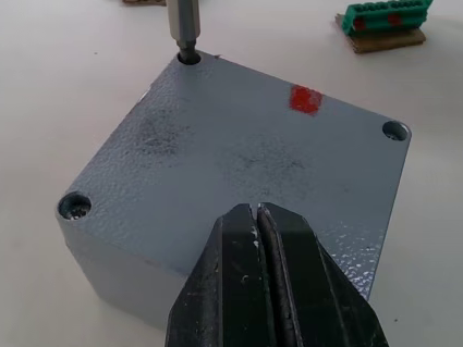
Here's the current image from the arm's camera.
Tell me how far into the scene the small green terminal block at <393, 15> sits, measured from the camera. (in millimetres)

232mm

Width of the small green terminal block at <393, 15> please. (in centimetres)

1.5cm

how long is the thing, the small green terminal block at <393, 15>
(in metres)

0.046m

